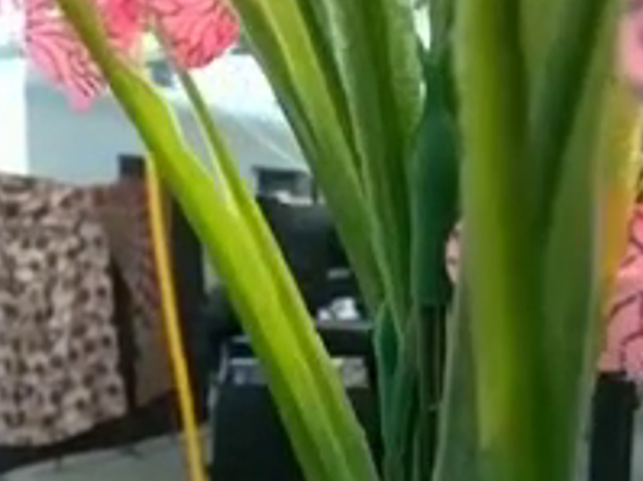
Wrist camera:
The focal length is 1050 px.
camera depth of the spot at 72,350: 6.09m
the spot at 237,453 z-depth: 4.51m
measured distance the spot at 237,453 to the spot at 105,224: 2.33m
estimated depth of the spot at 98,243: 6.33m
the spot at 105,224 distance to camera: 6.38m
